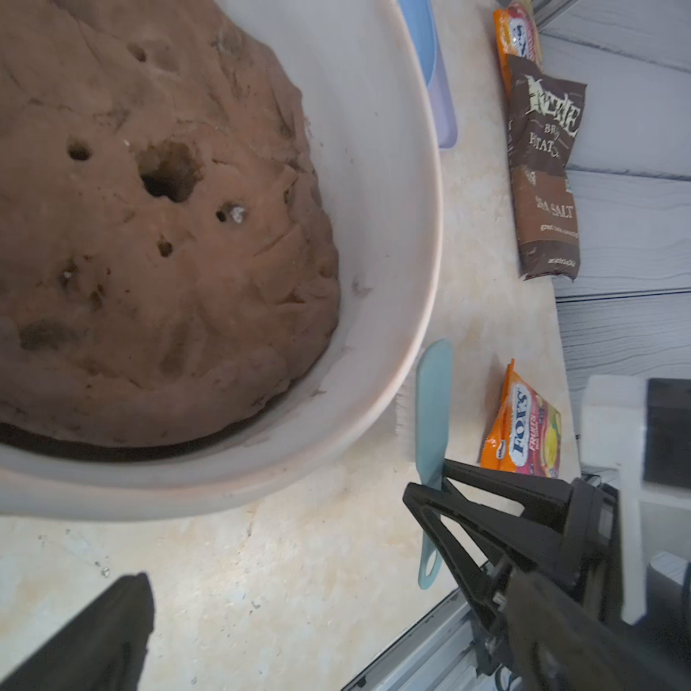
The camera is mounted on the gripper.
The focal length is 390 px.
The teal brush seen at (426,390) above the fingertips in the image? yes
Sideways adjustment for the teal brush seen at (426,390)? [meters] 0.057 right
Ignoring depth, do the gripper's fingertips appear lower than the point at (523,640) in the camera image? no
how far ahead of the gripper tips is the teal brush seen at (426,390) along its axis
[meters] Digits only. 0.104
